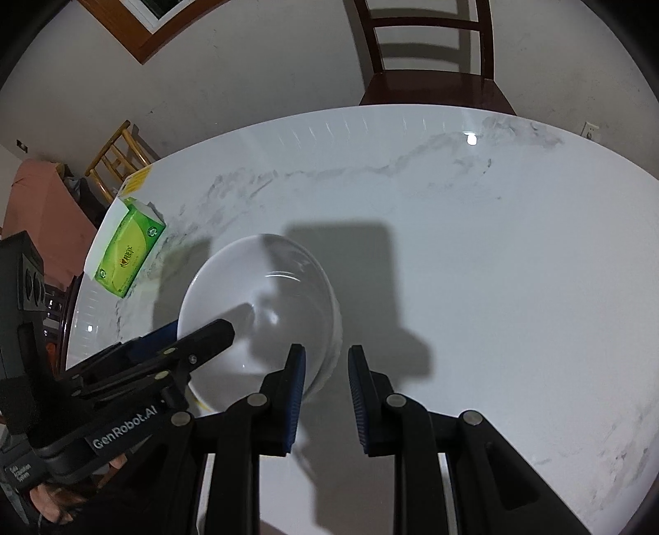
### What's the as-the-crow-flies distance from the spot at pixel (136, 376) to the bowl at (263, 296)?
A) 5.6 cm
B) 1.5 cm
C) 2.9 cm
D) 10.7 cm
D

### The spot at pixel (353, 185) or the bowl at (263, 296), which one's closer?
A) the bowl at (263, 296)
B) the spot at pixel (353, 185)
A

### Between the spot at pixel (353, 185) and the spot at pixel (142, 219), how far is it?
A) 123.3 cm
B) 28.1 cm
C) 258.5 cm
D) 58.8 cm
B

